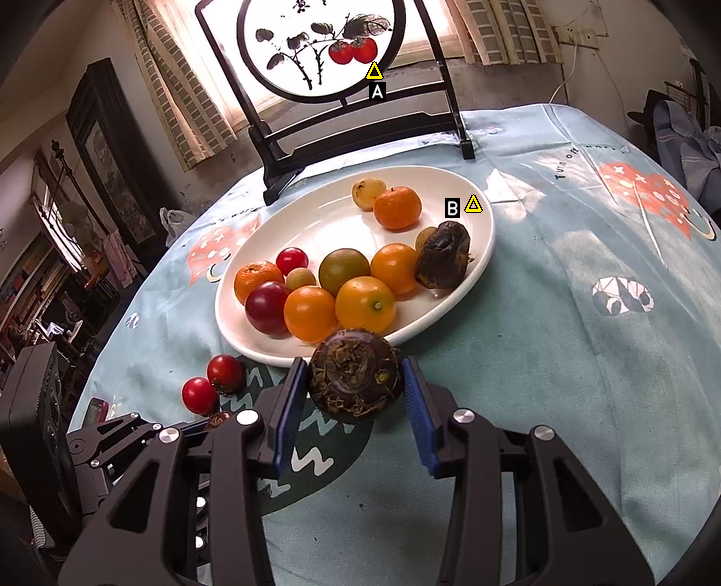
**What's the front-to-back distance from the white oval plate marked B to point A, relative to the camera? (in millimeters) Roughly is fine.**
100 millimeters

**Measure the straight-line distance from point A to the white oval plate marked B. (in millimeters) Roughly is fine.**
284 millimeters

